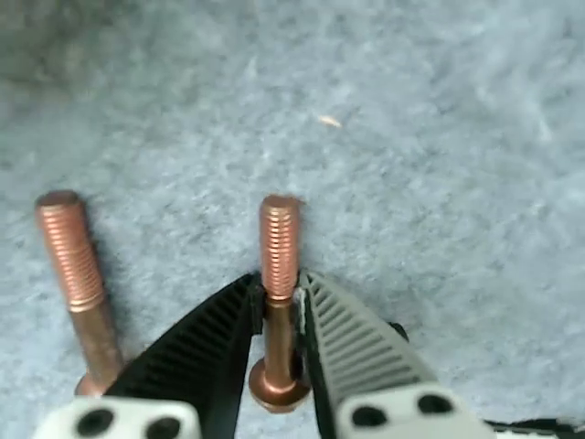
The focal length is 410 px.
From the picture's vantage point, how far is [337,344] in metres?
0.10

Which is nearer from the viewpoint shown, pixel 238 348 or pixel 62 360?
pixel 238 348

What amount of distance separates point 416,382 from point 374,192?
0.05 m

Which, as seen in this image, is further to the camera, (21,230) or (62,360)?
(62,360)

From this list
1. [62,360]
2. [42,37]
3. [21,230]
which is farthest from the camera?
[62,360]

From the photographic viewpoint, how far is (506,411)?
18.1 cm

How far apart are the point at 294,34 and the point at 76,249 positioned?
0.251 ft

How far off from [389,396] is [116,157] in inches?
3.16

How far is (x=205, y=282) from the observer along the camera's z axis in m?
0.12

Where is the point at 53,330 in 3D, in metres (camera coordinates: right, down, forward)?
(-0.075, 0.035, 0.130)

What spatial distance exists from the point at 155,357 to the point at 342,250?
58 millimetres

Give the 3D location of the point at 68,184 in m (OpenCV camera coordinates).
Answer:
(-0.055, -0.009, 0.102)

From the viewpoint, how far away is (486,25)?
88 mm

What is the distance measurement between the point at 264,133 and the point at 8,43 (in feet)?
0.18

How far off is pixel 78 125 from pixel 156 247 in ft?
0.12

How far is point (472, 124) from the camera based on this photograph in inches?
4.01

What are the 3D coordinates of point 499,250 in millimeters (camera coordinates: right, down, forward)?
(63, 10, 127)

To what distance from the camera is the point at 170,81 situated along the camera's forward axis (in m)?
0.09

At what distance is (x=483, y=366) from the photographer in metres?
0.16

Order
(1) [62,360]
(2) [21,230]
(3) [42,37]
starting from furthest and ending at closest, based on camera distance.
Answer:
(1) [62,360] → (2) [21,230] → (3) [42,37]

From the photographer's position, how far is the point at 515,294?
13.8cm

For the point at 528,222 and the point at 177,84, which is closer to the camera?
the point at 177,84

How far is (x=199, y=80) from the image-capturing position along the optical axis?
0.297ft
